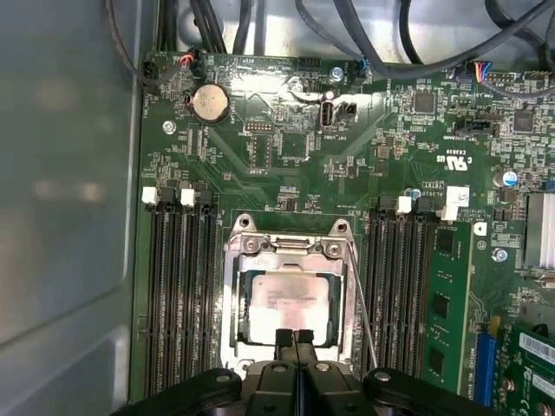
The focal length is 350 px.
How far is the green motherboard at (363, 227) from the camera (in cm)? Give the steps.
Real span ≈ 22.5 cm
Opposite edges: (137, 227), (527, 227)
Span in pixels = 527 - 137 = 390 px
Distance from the camera = focal length × real span / span in pixels = 350 × 22.5 / 390 = 20.2 cm
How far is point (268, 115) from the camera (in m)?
0.197
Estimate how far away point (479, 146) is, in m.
0.197
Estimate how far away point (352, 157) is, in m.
0.197
